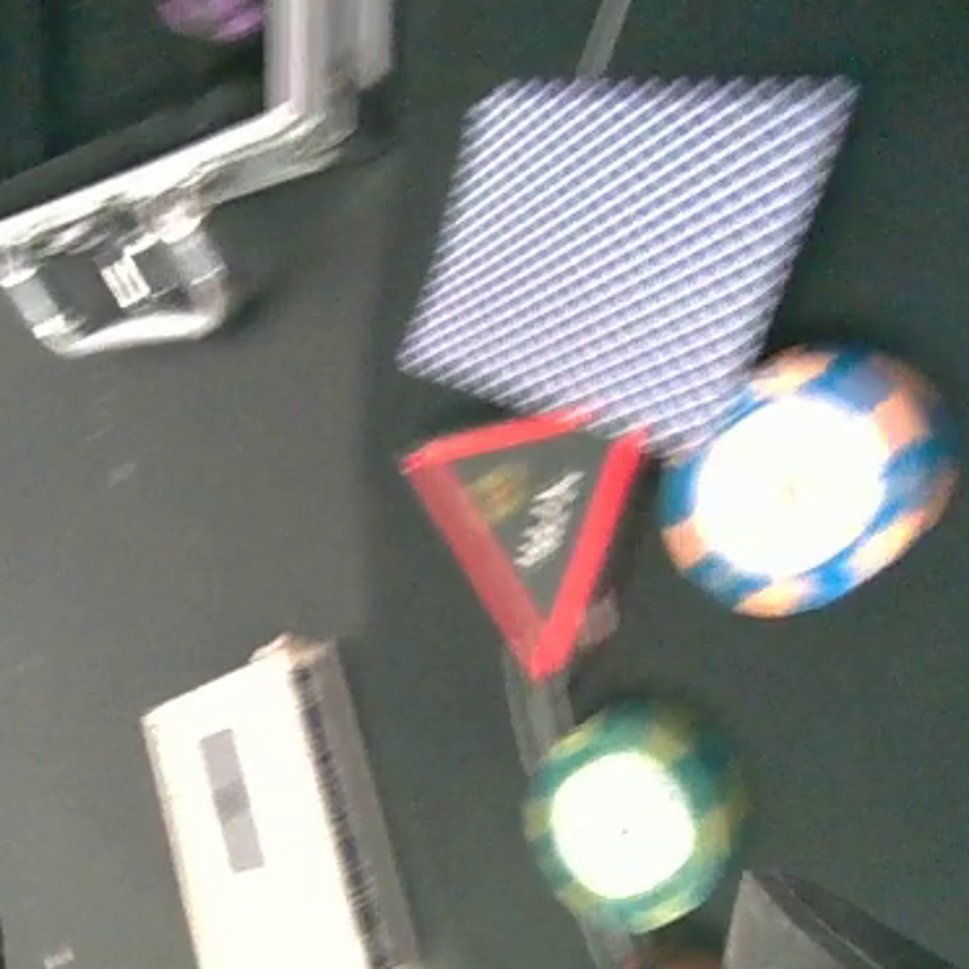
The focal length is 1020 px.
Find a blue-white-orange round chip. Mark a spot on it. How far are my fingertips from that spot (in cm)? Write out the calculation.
Where the fingertips would meet: pixel (365, 926), depth ≈ 9.6 cm
Blue-white-orange round chip: pixel (829, 470), depth ≈ 16.4 cm
Ahead = object depth - fingertip depth = 16.4 - 9.6 = 6.8 cm
Right of the fingertips ≈ 7.7 cm
Down from the fingertips ≈ -5.0 cm
Distance = √(ahead² + right² + down²) = √(6.8² + 7.7² + (-5.0)²) = 11.4 cm
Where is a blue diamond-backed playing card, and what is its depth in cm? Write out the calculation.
Pixel: (626, 217)
Edges: (572, 407), (668, 83)
Span in the image = √((668 - 572)² + (407 - 83)²) = 338 px
Real span ≈ 6.3 cm
Distance from the camera = focal length × real span / span in the image = 1020 × 6.3 / 338 = 19.0 cm
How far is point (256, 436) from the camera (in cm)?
29.6
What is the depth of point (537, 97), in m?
0.214
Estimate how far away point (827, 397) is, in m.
0.164
